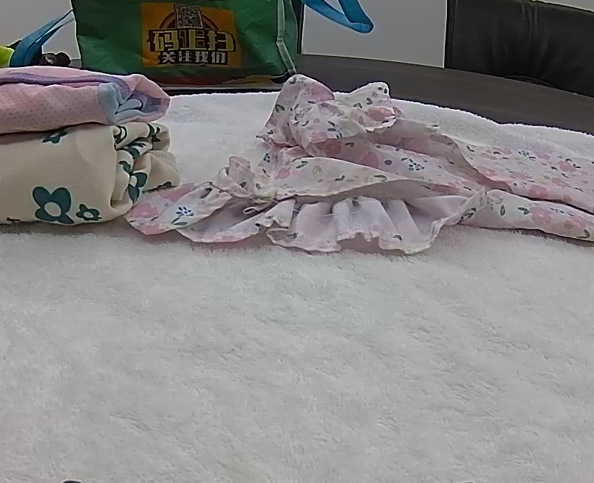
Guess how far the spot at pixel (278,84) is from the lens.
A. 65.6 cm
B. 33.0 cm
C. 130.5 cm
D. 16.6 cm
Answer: A
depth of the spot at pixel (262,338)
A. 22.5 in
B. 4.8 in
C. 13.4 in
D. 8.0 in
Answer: D
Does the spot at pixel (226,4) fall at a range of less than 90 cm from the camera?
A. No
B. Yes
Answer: B
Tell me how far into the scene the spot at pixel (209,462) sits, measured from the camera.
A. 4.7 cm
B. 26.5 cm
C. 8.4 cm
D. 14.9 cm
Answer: D
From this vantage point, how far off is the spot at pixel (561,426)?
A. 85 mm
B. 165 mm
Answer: B
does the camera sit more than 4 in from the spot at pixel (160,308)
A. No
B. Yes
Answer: B
